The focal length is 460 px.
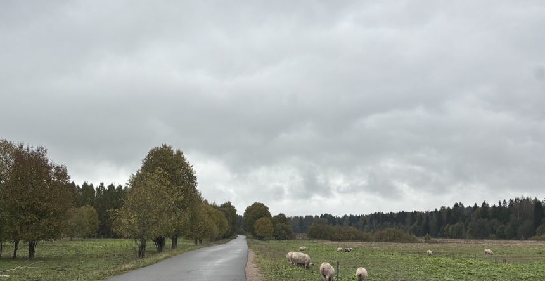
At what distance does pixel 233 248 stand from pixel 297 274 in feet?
119

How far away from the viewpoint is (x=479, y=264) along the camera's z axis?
3537cm

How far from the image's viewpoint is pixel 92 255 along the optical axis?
42.2m

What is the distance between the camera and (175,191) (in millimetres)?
51022

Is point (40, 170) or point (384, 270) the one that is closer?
point (384, 270)

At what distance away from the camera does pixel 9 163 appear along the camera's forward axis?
43.8 m

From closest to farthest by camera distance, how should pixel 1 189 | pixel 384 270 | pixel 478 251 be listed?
pixel 384 270 < pixel 1 189 < pixel 478 251

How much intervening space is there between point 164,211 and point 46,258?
1116 cm

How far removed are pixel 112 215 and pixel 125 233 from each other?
12.2 ft

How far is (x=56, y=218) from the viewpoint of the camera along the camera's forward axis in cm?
4022

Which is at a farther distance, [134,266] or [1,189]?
[1,189]

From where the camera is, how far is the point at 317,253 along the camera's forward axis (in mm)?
54781

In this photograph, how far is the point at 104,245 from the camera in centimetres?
6389

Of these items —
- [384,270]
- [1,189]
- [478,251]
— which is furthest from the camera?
[478,251]

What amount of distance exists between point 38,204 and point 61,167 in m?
5.80

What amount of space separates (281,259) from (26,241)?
898 inches

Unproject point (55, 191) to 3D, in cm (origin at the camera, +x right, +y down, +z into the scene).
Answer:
(-2034, 481, 4105)

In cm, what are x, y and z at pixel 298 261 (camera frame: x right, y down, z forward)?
(172, 817, 3107)

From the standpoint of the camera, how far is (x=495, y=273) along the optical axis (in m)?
27.7

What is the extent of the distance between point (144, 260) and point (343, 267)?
1421 centimetres

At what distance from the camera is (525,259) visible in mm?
44030

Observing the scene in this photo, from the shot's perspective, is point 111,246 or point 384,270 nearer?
point 384,270

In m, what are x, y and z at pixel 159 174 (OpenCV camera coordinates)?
(-13.14, 3.97, 51.73)
